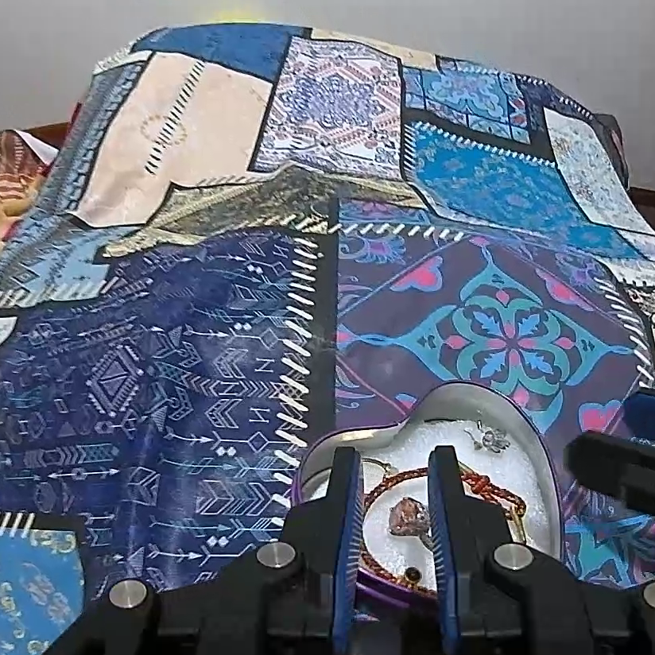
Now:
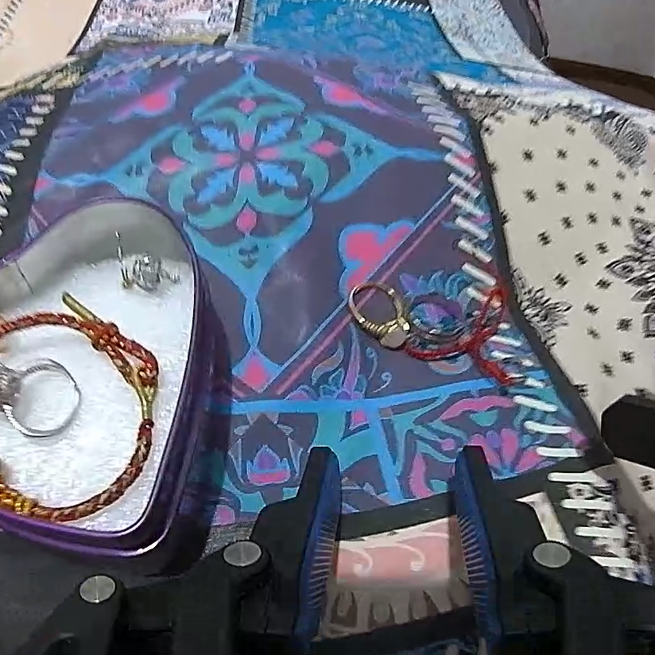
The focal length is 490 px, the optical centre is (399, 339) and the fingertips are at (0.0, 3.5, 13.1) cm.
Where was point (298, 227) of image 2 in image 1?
[556, 404]
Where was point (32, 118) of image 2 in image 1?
[300, 261]
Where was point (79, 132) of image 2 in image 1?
[364, 293]
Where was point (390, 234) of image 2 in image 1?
[607, 410]
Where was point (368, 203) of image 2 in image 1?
[594, 387]
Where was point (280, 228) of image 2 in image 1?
[545, 405]
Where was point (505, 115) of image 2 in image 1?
out of view
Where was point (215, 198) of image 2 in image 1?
[493, 375]
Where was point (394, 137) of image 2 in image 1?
[603, 334]
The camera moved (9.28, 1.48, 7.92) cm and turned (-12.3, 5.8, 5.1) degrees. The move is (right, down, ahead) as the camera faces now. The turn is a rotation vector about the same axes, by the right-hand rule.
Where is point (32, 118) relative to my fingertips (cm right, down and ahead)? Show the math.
Match in image 1: (300, 261)
Lens distortion: too large to triangulate
Depth ≈ 17.0 cm
Right of the camera ≈ -17.9 cm
Down from the camera ≈ -10.8 cm
Offset = (right, down, depth) − fingertips = (-17.9, -10.8, 17.0) − (0.0, 3.5, 13.1) = (-17.9, -14.3, 3.9) cm
Between the fingers? no
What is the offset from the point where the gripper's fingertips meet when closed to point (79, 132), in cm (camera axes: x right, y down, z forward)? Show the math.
Match in image 1: (364, 293)
Lens distortion: too large to triangulate
Depth ≈ 16.9 cm
Right of the camera ≈ -14.2 cm
Down from the camera ≈ -9.2 cm
Offset = (right, down, depth) − fingertips = (-14.2, -9.2, 16.9) − (0.0, 3.5, 13.1) = (-14.2, -12.7, 3.8) cm
Between the fingers? no
